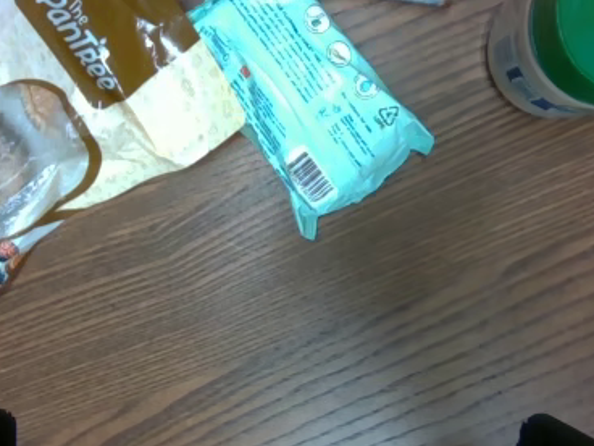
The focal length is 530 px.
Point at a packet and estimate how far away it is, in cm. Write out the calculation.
Position in the image: (334, 134)
Edges: (245, 130), (355, 48)
Apparent size = sqrt((355 - 245)^2 + (130 - 48)^2) = 137 px
True size ≈ 6.3 cm
Distance = focal length * true size / apparent size = 530 * 6.3 / 137 = 24.4 cm
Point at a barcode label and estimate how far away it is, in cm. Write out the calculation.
Position in the image: (310, 178)
Edges: (294, 159), (325, 198)
Apparent size = sqrt((325 - 294)^2 + (198 - 159)^2) = 50 px
True size ≈ 2.5 cm
Distance = focal length * true size / apparent size = 530 * 2.5 / 50 = 26.5 cm
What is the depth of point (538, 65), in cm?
19.9
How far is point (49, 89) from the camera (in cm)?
25.8
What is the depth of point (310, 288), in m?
0.289
